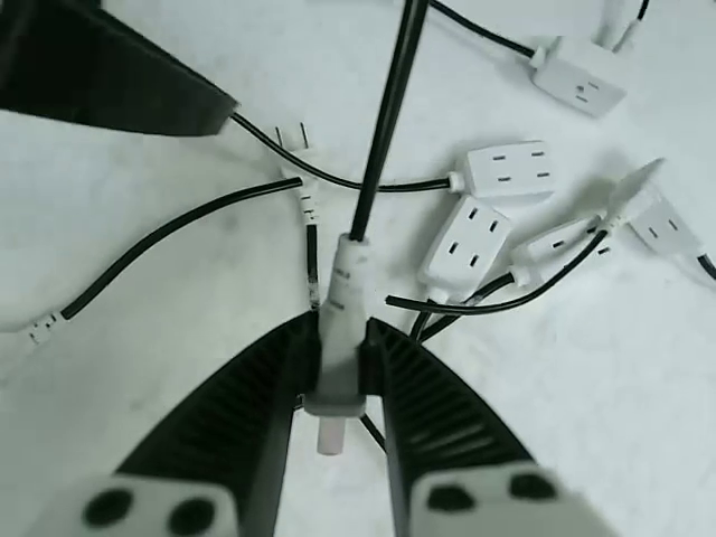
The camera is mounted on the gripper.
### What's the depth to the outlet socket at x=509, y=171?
Its depth is about 26.9 cm.

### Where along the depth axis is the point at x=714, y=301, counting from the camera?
I'd estimate 28.6 cm.

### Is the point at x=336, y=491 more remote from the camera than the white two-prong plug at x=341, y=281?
Yes.

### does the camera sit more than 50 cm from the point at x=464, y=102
No.

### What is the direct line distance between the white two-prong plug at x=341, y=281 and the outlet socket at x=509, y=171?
Best guess: 17.8 cm.

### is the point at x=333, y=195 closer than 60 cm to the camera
Yes.

